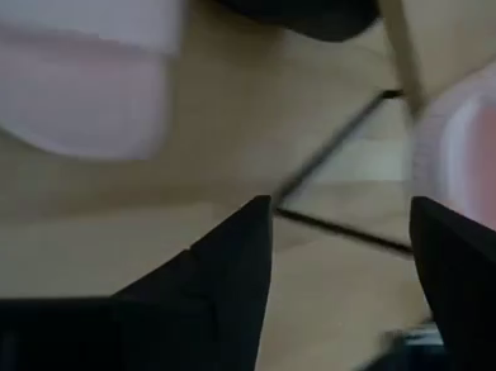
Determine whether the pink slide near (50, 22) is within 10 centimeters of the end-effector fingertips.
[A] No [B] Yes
A
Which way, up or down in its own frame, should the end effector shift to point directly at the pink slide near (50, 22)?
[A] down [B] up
B
